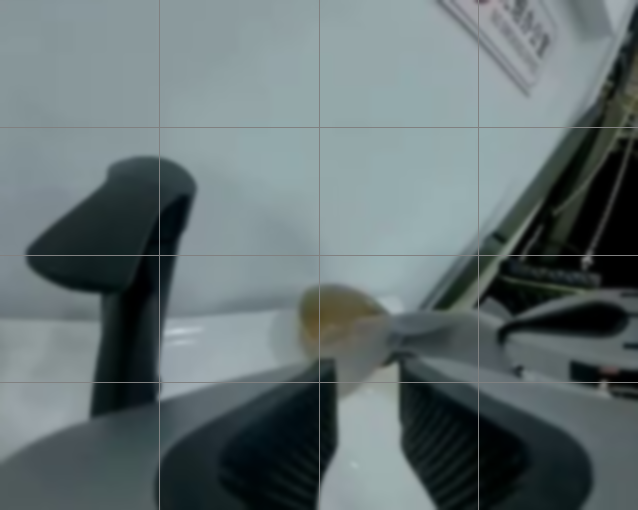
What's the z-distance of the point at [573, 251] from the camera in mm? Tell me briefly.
About 453 mm.
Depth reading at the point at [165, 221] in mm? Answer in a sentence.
It's roughly 151 mm from the lens.
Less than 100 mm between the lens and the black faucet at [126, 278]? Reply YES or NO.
YES.
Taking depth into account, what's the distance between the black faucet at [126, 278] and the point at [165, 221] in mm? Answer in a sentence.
That's roughly 75 mm.
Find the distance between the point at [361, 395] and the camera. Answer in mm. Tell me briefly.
About 329 mm.
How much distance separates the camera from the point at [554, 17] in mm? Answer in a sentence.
It's about 288 mm away.
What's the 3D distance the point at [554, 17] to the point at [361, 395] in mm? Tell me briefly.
Estimated: 574 mm.
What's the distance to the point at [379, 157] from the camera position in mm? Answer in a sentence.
The depth is 311 mm.
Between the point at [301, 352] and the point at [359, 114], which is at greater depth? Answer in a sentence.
That would be the point at [301, 352].
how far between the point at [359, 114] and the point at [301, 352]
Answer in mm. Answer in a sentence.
I'd say 244 mm.
